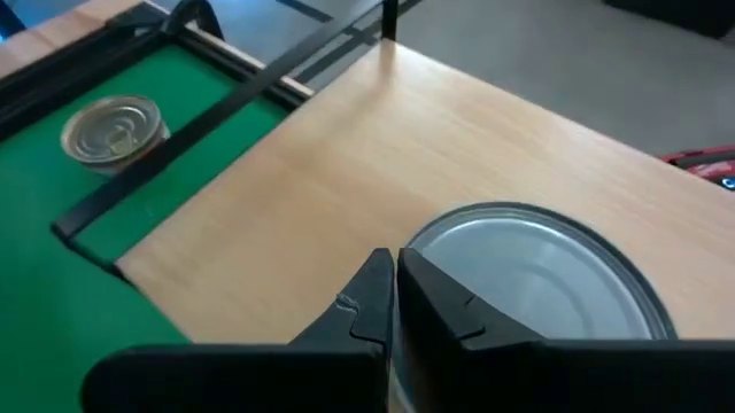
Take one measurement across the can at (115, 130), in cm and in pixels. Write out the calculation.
Actual size ≈ 8.5 cm
Endpoints: (73, 158), (156, 104)
Size in pixels = √((156 − 73)² + (158 − 104)²) = 99 px
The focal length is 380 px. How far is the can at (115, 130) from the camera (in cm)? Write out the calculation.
Distance from the camera = focal length × actual size ÷ size in pixels = 380 × 8.5 ÷ 99 = 32.6 cm
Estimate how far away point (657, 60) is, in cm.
176.7
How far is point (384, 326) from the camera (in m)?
0.06
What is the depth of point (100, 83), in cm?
44.5
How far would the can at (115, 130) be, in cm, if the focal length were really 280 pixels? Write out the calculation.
Distance from the camera = focal length × actual size ÷ size in pixels = 280 × 8.5 ÷ 99 = 24.0 cm
